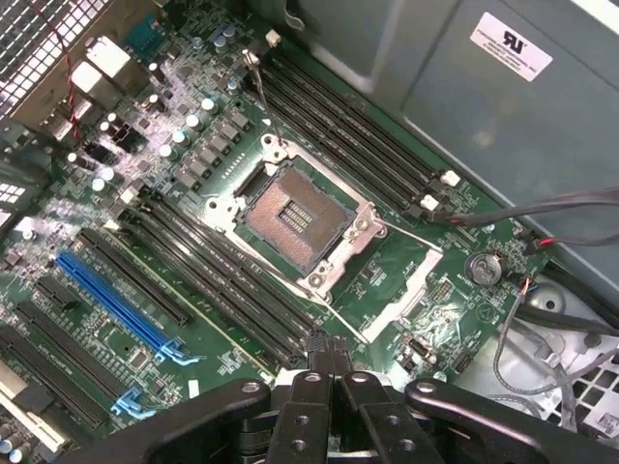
Find the empty processor socket and give the pixel.
column 301, row 217
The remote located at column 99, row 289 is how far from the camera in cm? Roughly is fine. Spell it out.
Not in the image
need distance point column 520, row 261 to point column 485, row 189
(Unit: cm) Roughly is fine. Spell it out.
Five centimetres
Checking: how far is point column 14, row 33 from my camera right now in cm? Roughly is fine. Spell it out.
Nineteen centimetres
Point to the motherboard.
column 387, row 280
